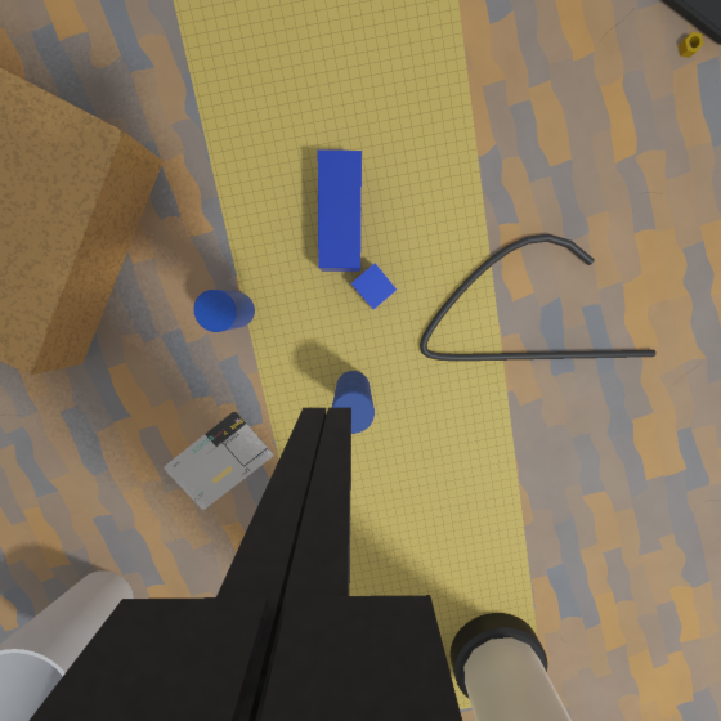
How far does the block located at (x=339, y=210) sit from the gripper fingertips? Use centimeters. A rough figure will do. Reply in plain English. From the fingertips, the distance to the block located at (x=339, y=210) comes to 19cm.
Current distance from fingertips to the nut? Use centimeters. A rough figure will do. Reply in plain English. From the fingertips, the distance to the nut comes to 41cm.
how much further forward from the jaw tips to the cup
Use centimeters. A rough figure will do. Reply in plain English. Along the gripper's pointing direction, the cup lies ahead of the fingertips by 10cm.
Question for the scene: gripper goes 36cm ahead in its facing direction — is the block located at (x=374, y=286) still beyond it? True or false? False
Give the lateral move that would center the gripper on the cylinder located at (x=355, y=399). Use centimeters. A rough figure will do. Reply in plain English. Taken left-right from the claw, the cylinder located at (x=355, y=399) is located 1cm to the right.
